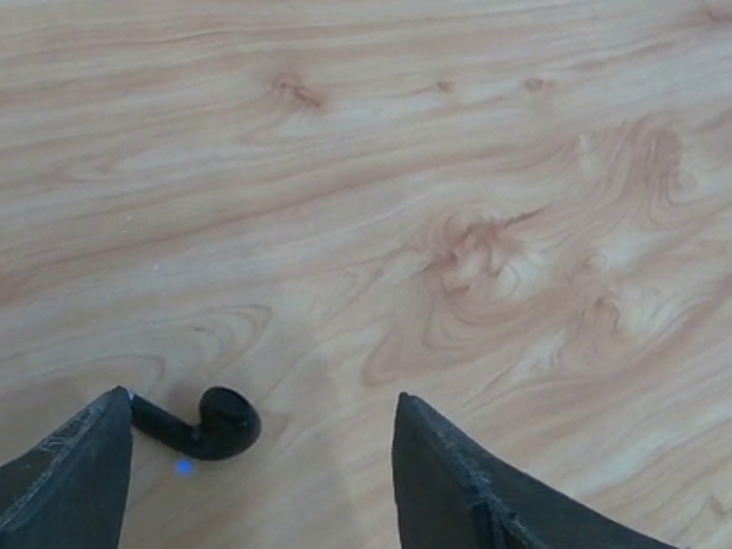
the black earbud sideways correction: left 0.8 centimetres
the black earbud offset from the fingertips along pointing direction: 0.6 centimetres
